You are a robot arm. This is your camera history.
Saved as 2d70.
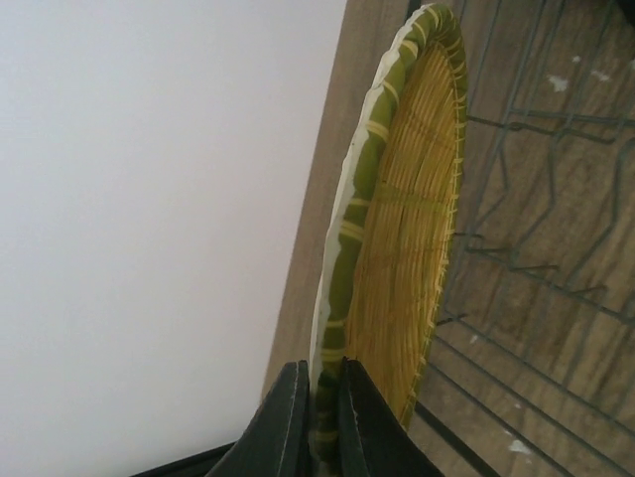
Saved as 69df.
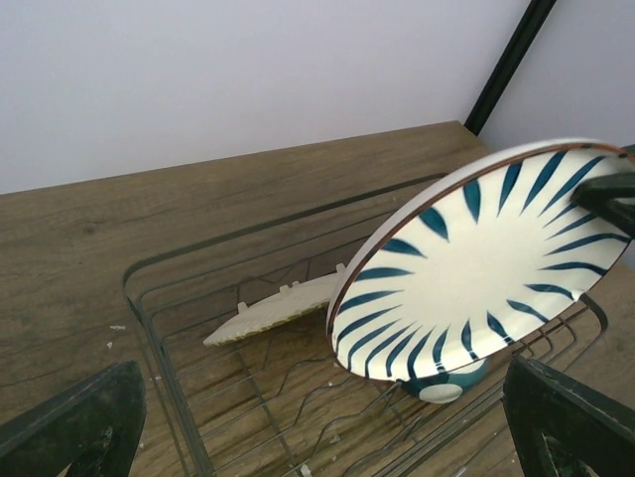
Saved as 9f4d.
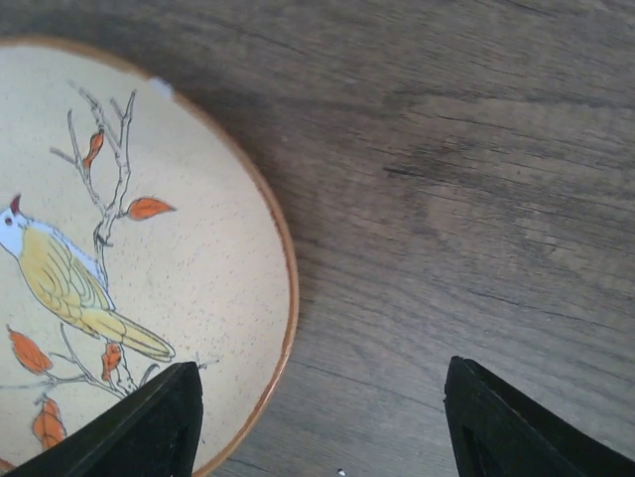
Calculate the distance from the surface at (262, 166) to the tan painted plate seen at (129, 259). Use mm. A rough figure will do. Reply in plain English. Taking depth into account, the surface at (262, 166) and the tan painted plate seen at (129, 259) are 74 millimetres apart.
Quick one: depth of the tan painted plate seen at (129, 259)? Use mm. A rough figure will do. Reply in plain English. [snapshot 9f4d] The camera is separated from the tan painted plate seen at (129, 259) by 176 millimetres.
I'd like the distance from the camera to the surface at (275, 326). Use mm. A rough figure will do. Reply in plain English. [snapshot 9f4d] The distance from the camera to the surface at (275, 326) comes out to 159 millimetres.
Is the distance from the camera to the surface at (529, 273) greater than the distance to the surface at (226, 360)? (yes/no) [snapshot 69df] no
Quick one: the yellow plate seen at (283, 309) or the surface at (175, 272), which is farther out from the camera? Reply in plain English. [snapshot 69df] Of the surface at (175, 272) and the yellow plate seen at (283, 309), the more remote from the camera is the surface at (175, 272).
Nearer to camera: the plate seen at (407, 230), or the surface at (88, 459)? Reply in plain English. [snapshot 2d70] Looking at the plate seen at (407, 230) and the surface at (88, 459), the camera sits closer to the plate seen at (407, 230).
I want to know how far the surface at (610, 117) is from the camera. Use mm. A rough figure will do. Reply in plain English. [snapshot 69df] Seen from the camera, the surface at (610, 117) lies at a depth of 649 millimetres.
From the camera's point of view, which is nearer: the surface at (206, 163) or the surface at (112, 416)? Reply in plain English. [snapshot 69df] Of the surface at (112, 416) and the surface at (206, 163), the one nearer the lens is the surface at (112, 416).
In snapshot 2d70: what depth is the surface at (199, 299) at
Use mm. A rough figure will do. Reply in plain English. Along the camera's viewing axis, the surface at (199, 299) is 530 millimetres out.
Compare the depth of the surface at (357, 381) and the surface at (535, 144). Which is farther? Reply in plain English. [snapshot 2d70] Of the surface at (357, 381) and the surface at (535, 144), the camera is farther from the surface at (535, 144).
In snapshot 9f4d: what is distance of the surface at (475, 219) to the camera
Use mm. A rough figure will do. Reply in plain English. Relative to the camera, the surface at (475, 219) sits at a depth of 164 millimetres.
